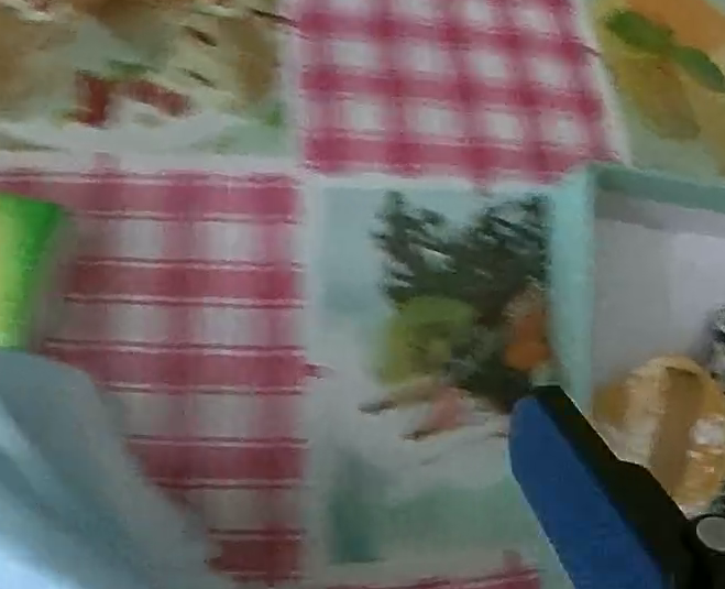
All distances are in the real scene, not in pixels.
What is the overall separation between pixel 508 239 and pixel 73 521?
159mm

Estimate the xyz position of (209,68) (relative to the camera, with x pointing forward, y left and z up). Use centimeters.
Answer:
(21.6, 5.1, 7.6)

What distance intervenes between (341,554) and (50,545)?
0.09 meters

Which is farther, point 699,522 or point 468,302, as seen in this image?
point 468,302

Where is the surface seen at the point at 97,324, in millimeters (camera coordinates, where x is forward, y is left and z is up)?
(185, 76, -10)

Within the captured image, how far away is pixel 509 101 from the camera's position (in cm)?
24.0

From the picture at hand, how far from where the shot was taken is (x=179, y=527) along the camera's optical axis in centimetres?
16.0

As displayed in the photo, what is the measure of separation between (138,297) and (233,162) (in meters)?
0.05

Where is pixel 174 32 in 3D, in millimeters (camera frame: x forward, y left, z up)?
(217, 64, 91)

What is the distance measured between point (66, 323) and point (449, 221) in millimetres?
124

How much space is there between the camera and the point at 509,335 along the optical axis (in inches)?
8.42

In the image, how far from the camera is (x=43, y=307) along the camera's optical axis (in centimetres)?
16.9

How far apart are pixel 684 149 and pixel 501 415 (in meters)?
0.14

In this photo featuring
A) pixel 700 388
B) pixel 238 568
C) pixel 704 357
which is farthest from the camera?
pixel 704 357

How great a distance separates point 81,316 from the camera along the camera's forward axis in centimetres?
18.4

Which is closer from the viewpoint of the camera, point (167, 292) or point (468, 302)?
point (167, 292)

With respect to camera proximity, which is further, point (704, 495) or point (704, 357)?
point (704, 357)

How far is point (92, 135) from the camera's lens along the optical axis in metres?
0.20

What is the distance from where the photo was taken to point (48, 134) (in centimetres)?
19.6

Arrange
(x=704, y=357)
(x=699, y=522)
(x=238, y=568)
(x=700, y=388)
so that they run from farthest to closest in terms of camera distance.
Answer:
(x=704, y=357)
(x=700, y=388)
(x=238, y=568)
(x=699, y=522)

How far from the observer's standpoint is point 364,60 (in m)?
0.23

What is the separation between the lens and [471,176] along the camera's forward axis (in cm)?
22.7

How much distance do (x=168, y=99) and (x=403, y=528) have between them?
0.15m
